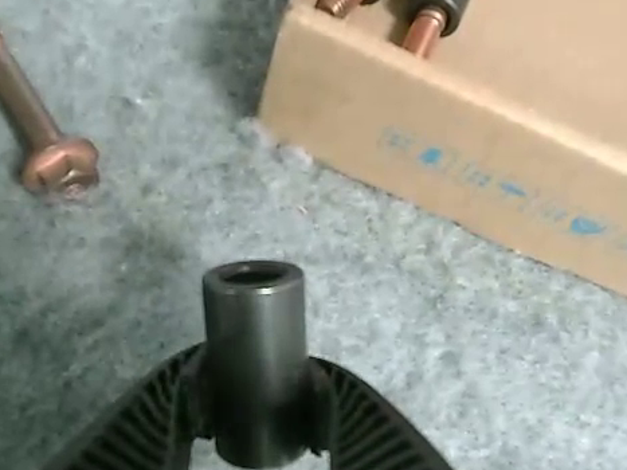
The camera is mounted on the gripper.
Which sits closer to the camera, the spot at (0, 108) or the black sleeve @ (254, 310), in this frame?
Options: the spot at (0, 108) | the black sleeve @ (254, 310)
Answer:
the black sleeve @ (254, 310)
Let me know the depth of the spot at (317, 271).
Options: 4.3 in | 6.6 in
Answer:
6.6 in
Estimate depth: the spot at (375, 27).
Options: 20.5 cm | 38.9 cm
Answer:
20.5 cm
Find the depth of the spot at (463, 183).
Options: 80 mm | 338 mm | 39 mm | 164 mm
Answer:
164 mm
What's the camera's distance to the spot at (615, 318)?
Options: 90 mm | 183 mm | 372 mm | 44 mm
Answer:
183 mm
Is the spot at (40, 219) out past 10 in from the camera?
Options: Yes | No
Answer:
No
